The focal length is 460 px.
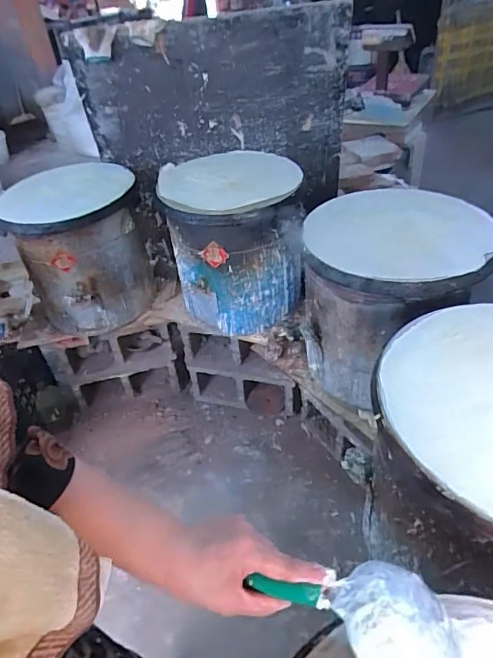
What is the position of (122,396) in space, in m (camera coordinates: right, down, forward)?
(-0.487, 0.259, 1.831)

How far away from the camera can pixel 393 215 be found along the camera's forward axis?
1.06m

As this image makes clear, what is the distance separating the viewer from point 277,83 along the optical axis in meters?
1.34

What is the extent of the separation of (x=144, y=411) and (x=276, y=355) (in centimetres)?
75.1

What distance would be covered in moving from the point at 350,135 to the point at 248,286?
1530 millimetres

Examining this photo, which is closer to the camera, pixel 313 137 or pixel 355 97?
pixel 313 137

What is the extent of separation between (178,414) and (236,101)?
3.714 feet

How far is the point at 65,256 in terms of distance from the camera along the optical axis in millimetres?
1245

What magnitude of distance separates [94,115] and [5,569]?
4.736ft

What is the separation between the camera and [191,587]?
16.28 inches

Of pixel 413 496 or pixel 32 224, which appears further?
pixel 32 224

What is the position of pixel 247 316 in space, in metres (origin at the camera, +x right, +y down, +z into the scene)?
(0.003, -0.040, 1.317)

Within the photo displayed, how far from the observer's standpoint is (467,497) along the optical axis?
536 millimetres

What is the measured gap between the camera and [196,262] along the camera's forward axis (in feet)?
4.05

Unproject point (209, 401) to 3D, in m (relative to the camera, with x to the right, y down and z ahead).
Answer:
(-0.142, 0.273, 1.796)

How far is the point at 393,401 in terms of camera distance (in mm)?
640

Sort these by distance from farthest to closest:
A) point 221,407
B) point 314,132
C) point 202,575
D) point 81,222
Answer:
1. point 221,407
2. point 314,132
3. point 81,222
4. point 202,575

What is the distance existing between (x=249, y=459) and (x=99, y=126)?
3.939ft

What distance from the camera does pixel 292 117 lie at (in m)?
1.42

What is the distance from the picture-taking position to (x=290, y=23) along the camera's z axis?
1174 millimetres

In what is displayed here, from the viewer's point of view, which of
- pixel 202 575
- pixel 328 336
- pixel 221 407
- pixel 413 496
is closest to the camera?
pixel 202 575

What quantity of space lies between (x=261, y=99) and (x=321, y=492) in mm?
1229

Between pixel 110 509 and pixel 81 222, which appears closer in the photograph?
pixel 110 509
